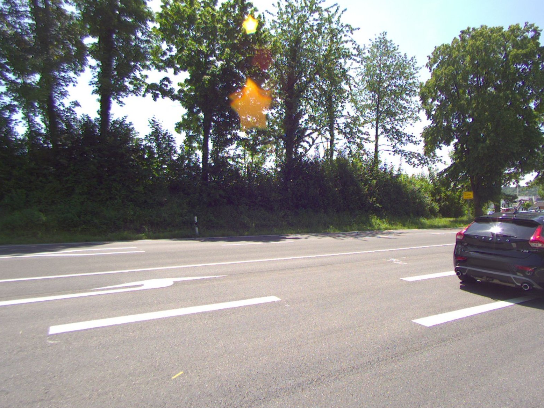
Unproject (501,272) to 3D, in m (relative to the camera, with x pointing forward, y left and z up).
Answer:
(4.91, -3.30, -0.95)

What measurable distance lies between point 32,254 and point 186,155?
1469 centimetres

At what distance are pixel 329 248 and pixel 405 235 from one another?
6.37 meters

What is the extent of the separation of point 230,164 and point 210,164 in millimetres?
1443

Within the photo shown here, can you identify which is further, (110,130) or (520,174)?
(520,174)

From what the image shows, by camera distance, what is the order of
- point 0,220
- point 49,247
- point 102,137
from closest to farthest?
1. point 49,247
2. point 0,220
3. point 102,137

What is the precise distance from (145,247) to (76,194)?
339 inches

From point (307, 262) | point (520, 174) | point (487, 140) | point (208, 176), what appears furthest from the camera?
point (520, 174)

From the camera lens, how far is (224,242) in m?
12.3

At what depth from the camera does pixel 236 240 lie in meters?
12.9

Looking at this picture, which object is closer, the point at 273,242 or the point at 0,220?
the point at 273,242

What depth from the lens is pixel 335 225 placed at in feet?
68.8

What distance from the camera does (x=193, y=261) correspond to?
27.3ft

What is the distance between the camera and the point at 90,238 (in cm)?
1365

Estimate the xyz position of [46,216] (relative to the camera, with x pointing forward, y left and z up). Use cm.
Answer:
(1518, 987, -54)

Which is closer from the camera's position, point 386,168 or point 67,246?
point 67,246

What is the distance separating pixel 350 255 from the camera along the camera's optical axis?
30.8 feet

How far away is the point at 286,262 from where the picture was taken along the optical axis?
27.3 ft

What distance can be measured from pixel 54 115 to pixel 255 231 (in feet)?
38.7

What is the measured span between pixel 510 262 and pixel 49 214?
56.5ft

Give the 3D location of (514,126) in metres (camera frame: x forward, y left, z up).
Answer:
(28.61, -20.25, 6.21)

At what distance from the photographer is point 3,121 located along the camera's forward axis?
15218mm

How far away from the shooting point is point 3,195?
49.9ft
